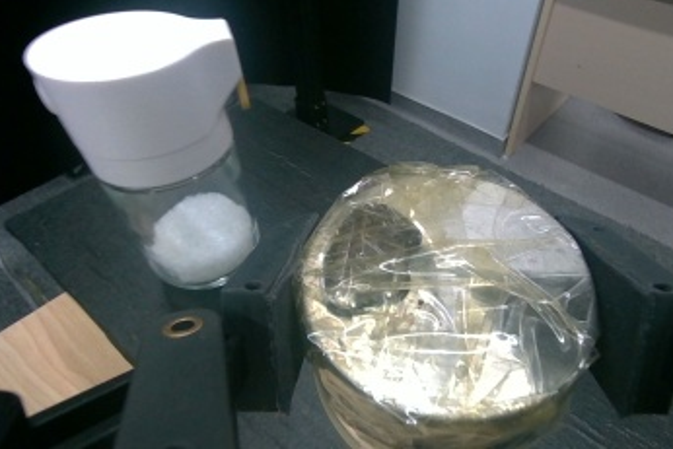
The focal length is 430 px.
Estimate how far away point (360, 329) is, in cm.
7.6
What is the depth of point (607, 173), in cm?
176.3
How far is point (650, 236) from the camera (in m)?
1.531
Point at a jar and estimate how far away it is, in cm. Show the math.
Pixel: (450, 294)
Edges: (300, 305), (596, 305)
Apparent size = 596 − 300 = 296 px
Real size ≈ 5.6 cm
Depth = focal length × real size ÷ apparent size = 430 × 5.6 ÷ 296 = 8.1 cm
